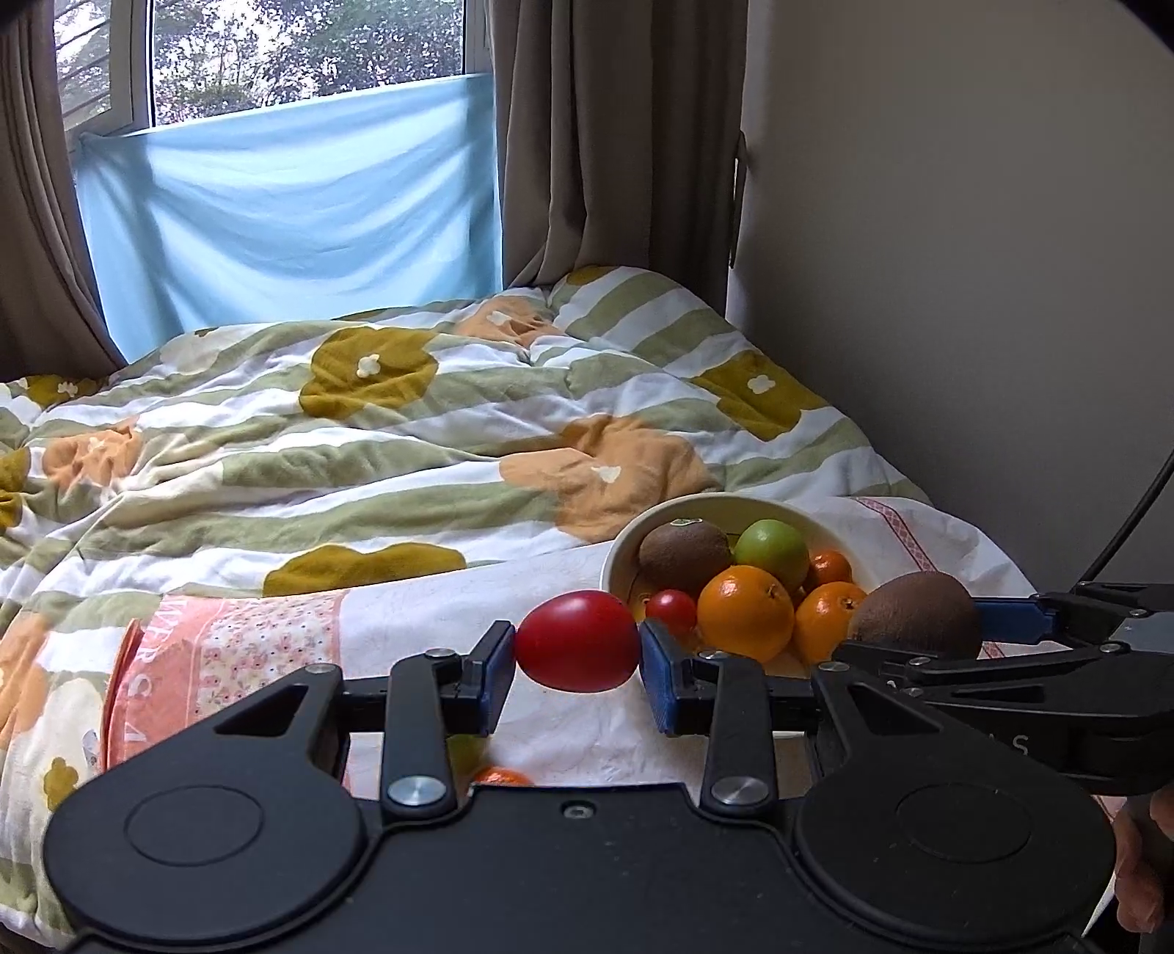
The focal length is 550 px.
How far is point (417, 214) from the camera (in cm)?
124.3
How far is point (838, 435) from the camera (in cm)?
77.0
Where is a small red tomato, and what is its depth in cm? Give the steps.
Position in the image: (580, 641)
Edges: (577, 591), (577, 691)
Span in the image = 691 - 591 = 100 px
True span ~ 2.7 cm
Depth = focal length * true span / span in the image = 550 * 2.7 / 100 = 14.8 cm
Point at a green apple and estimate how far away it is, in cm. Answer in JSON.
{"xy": [768, 544], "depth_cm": 34.2}
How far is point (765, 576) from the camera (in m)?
0.313
